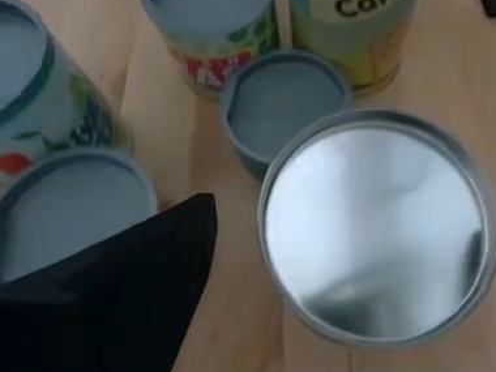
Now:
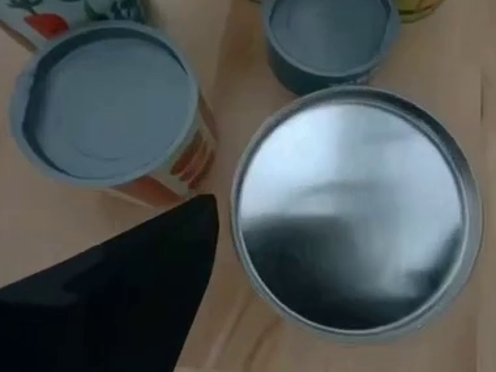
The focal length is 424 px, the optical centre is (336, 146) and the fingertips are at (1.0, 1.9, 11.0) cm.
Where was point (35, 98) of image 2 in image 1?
out of view
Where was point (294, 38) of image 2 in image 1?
[253, 130]
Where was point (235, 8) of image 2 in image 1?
[201, 112]
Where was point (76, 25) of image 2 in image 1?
[37, 159]
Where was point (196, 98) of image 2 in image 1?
[155, 209]
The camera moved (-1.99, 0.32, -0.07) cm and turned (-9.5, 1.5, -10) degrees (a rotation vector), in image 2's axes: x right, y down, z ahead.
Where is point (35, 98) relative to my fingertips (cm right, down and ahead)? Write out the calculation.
Same point in image 1: out of view, so can't triangulate
Depth ≈ 15.1 cm
Right of the camera ≈ -10.9 cm
Down from the camera ≈ -1.7 cm
From the fingertips = (right, down, depth) - fingertips = (-10.9, -1.7, 15.1) - (1.0, 1.9, 11.0) = (-11.9, -3.6, 4.1) cm
Between the fingers? no
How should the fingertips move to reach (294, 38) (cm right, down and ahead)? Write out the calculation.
Same point in image 1: (253, 130)
Lens distortion: small
With the camera's turn undone = (253, 130) rotated by (9.5, -1.5, 10) degrees = (250, 43)
Disparity in x = 250 - 294 = -44 px
Pixels from centre = 250 - 336 = -86 px
Depth = (focal length * move right - pixels from centre * move ahead) / disparity = (424 * (-1.99) - (-86) * (-0.07)) / (-44) = (-843.76 - 6.02) / (-44) = -849.78 / (-44) = 19.3 cm
Right of the camera = (x - centre x) * depth / focal length = (294 - 336) * 19.3 / 424 = -1.9 cm
Down from the camera = (y - centre y) * depth / focal length = (38 - 146) * 19.3 / 424 = -4.9 cm
From the fingertips = (right, down, depth) - fingertips = (-1.9, -4.9, 19.3) - (1.0, 1.9, 11.0) = (-2.9, -6.8, 8.3) cm
Between the fingers? no
